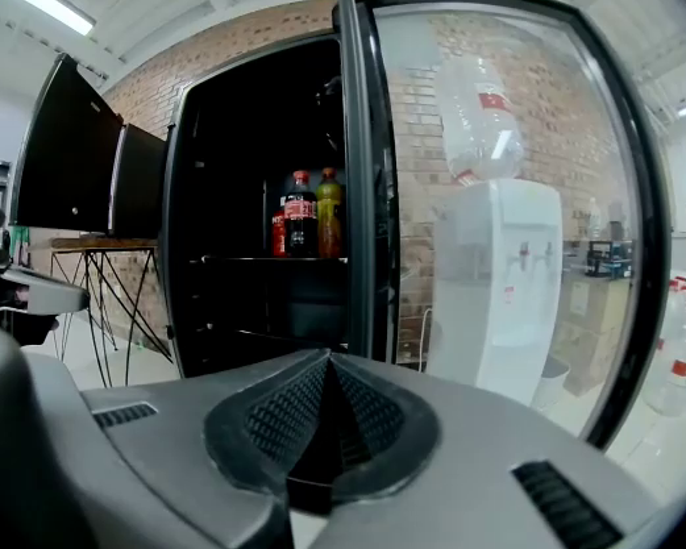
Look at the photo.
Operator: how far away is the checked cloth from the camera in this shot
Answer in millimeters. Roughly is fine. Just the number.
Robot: not in view
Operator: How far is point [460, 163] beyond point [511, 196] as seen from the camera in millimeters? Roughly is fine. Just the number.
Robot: 149
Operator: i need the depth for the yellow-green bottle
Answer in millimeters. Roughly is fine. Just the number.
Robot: 445
